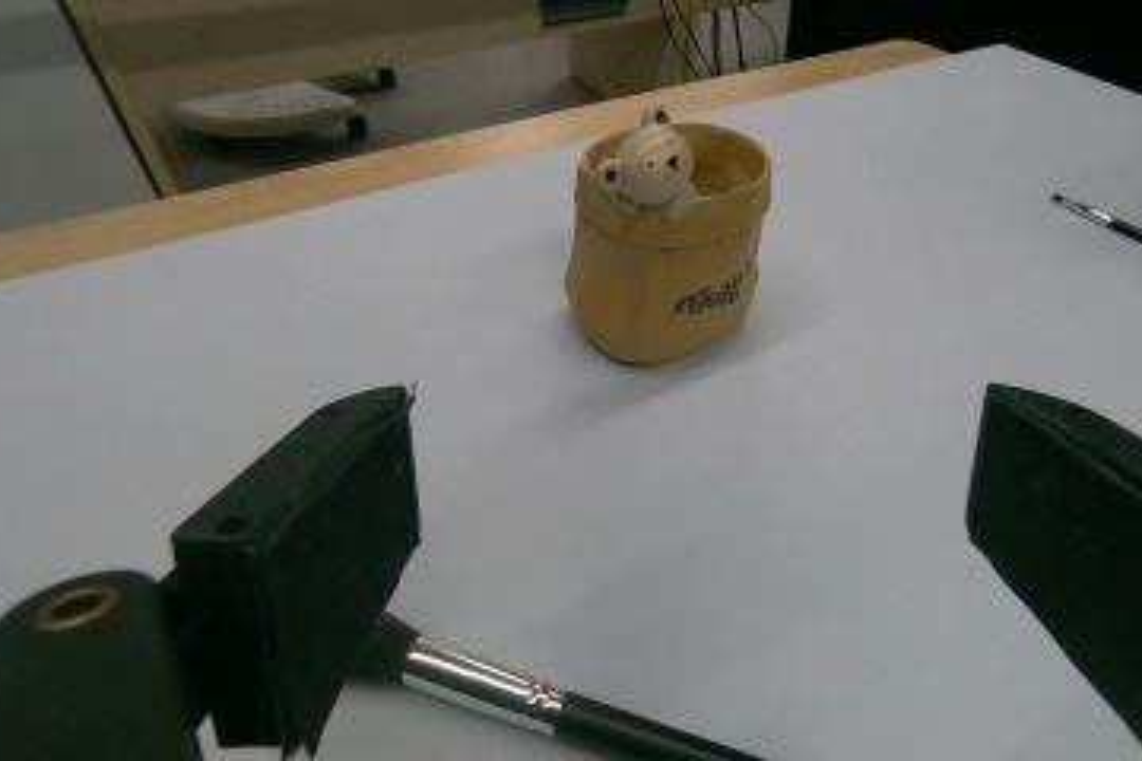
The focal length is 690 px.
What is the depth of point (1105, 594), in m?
0.07
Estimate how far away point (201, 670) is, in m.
0.06
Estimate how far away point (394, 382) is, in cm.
29.0
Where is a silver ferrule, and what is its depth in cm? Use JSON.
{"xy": [445, 673], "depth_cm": 19.5}
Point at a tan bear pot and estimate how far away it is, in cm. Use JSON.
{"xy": [661, 274], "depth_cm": 26.6}
